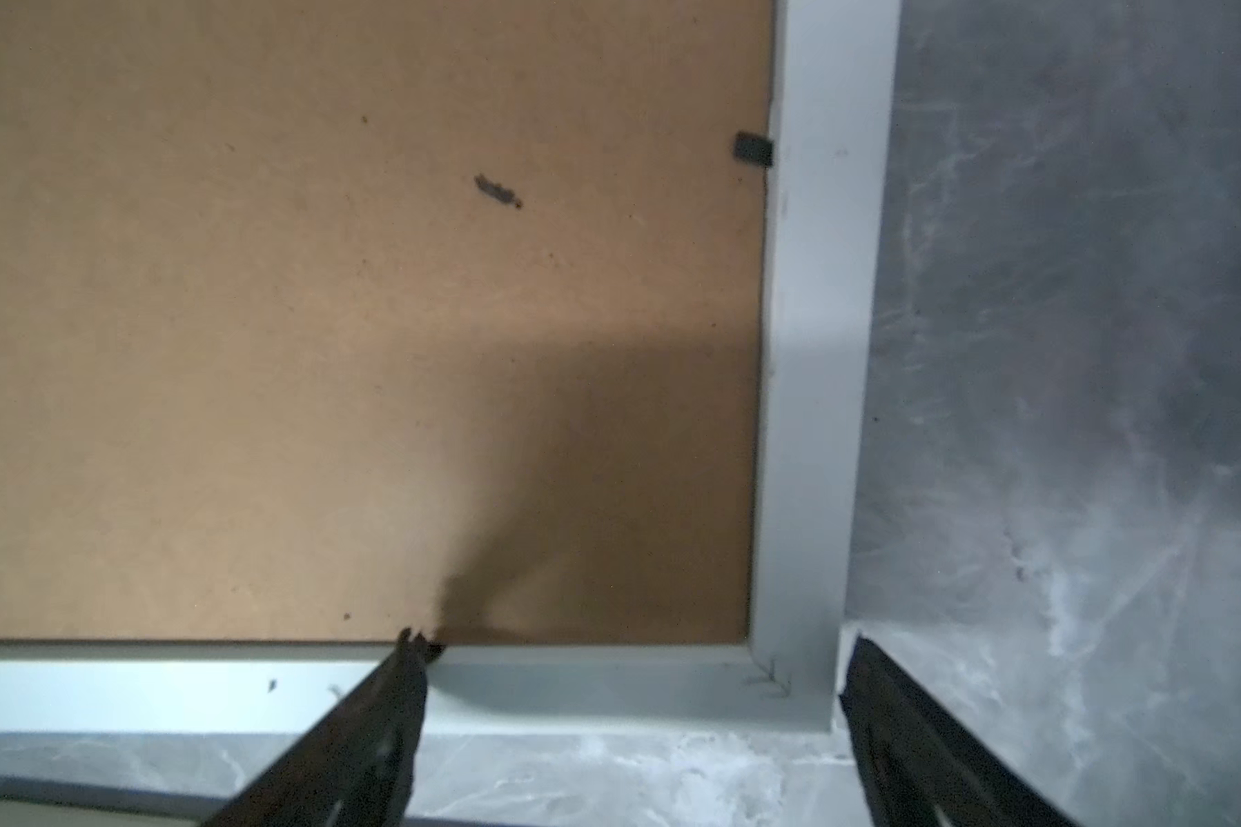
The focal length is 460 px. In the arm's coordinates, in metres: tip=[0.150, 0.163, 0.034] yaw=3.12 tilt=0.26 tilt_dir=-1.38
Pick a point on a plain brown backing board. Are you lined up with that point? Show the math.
Plain brown backing board: at (329, 400)
Going straight down, the gripper lands at: (631, 636)
Gap right in the picture ≈ -0.061 m
Gap up in the picture ≈ 0.050 m
Picture right, in the arm's axes = (cos(yaw), sin(yaw)) = (cos(3.12), sin(3.12)) = (-1.000, 0.022)
Picture up, in the arm's axes = (-sin(yaw), cos(yaw)) = (-0.022, -1.000)
Move = gap right × picture right + gap up × picture up = -0.061 × (-1.000, 0.022) + 0.050 × (-0.022, -1.000) = (0.060, -0.051) m
Goal = tip + move = (0.150, 0.163) + (0.060, -0.051) = (0.210, 0.112) m
Length of the move = √(0.060² + (-0.051)²) = 0.079 m
Lined up (within 0.02 m)? 0.079 ≥ 0.02, so no
